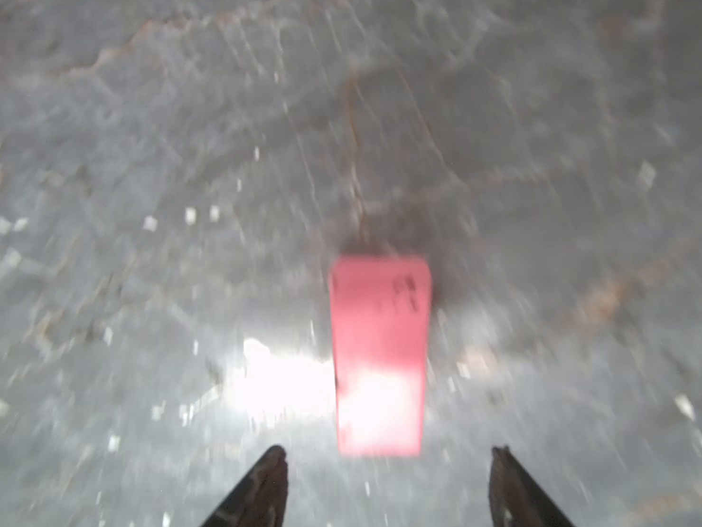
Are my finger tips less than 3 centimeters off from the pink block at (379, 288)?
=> no
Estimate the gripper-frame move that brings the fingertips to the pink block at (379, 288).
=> left 0.5 centimeters; up 4.6 centimeters; forward 1.7 centimeters
